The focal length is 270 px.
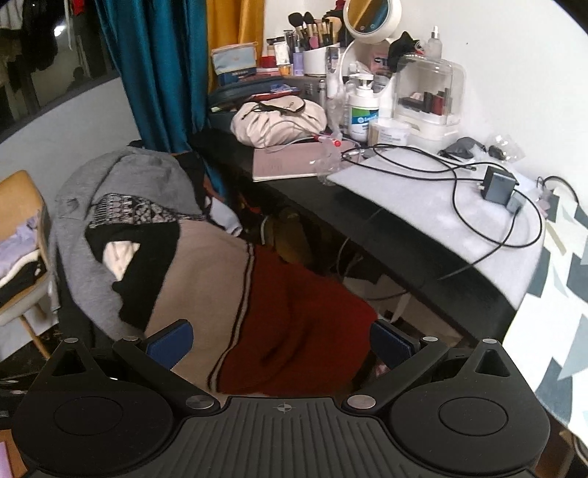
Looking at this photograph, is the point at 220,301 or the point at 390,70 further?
the point at 390,70

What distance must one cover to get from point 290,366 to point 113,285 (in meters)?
0.35

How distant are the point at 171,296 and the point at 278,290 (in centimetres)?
19.9

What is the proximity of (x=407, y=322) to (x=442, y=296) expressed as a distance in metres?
0.48

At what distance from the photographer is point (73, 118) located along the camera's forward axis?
1.51m

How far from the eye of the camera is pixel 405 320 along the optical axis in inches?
29.62

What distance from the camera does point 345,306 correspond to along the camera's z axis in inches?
21.48

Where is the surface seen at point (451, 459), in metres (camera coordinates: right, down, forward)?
(0.032, 0.038, 0.033)

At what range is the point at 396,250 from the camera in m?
0.38

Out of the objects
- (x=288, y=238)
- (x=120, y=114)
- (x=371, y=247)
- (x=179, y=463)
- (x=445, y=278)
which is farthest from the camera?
(x=120, y=114)

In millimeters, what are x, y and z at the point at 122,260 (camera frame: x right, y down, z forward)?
(-307, 10, 468)

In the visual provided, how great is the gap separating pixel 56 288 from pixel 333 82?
3.126 ft

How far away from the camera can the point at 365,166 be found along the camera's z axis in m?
0.48

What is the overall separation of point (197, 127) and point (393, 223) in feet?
2.43

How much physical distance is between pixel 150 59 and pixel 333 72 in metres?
0.56

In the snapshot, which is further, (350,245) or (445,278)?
(350,245)

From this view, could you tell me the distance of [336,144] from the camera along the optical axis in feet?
1.92

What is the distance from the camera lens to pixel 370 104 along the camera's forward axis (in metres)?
0.61

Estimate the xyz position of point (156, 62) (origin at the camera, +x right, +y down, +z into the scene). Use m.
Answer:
(-0.377, -0.582, 0.610)

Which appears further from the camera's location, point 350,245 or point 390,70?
point 390,70

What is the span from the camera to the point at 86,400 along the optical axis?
1.84 inches

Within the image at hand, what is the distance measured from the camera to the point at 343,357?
18.46 inches

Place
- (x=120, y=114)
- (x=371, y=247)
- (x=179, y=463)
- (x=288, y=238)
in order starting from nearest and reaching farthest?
(x=179, y=463)
(x=371, y=247)
(x=288, y=238)
(x=120, y=114)
